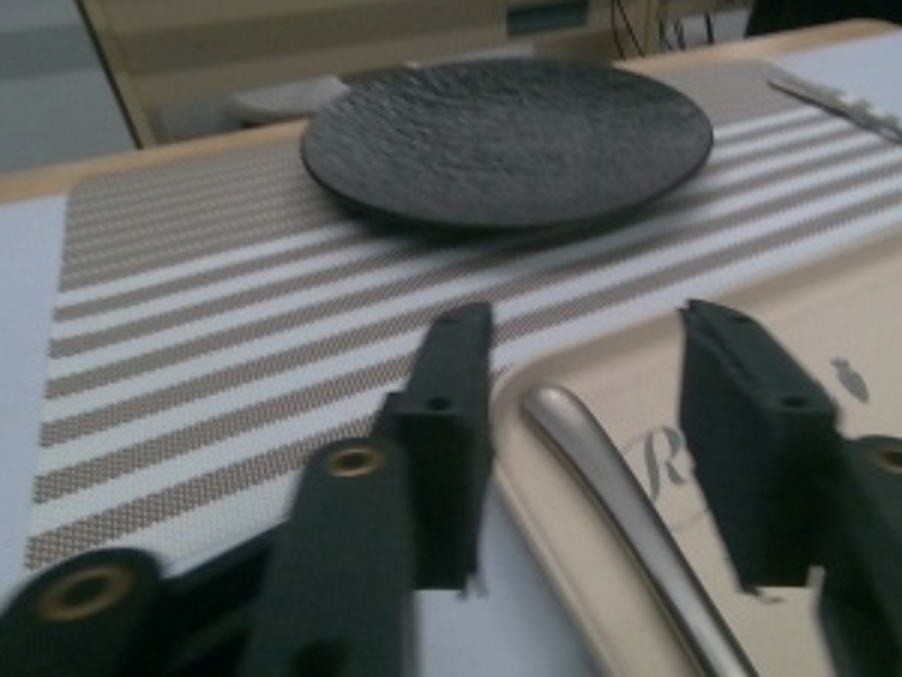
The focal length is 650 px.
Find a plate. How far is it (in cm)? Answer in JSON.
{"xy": [486, 145], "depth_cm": 34.6}
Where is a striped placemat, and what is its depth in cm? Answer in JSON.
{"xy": [250, 304], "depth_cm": 25.2}
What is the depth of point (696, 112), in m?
0.34
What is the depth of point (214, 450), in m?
0.20
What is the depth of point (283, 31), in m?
1.24
